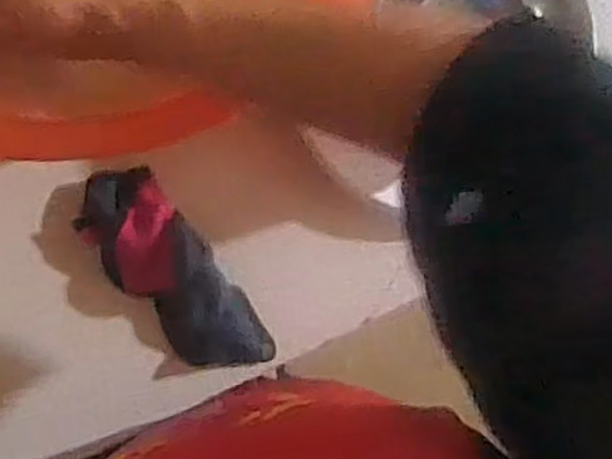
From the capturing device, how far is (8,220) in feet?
1.799

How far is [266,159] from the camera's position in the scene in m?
0.615

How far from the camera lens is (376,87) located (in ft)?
1.132

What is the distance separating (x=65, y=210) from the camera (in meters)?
0.554

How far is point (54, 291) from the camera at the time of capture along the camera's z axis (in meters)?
0.551

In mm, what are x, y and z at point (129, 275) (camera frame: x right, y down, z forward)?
(-117, 30, 535)

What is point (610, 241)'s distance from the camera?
12.79 inches

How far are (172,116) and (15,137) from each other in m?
0.083

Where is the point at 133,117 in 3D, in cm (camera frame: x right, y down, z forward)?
(-9.4, -6.1, 43.7)

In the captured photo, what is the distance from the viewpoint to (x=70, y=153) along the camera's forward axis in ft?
1.435

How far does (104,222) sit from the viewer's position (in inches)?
21.09

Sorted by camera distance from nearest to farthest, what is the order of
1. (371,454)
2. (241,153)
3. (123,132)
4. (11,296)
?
(371,454) → (123,132) → (11,296) → (241,153)

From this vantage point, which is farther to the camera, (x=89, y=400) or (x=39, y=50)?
(x=89, y=400)

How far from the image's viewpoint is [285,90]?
371 millimetres

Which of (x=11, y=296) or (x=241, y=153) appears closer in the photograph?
(x=11, y=296)

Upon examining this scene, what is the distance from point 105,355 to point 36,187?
12.5cm

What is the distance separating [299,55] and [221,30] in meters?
0.038

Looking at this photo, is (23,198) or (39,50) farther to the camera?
(23,198)

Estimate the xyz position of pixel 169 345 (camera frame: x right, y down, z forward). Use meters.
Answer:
(-0.094, 0.080, 0.554)

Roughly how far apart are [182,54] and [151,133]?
74 mm

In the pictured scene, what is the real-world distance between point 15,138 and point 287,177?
237 mm

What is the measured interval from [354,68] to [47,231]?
11.60 inches

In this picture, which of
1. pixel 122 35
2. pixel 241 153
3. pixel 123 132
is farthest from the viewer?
pixel 241 153
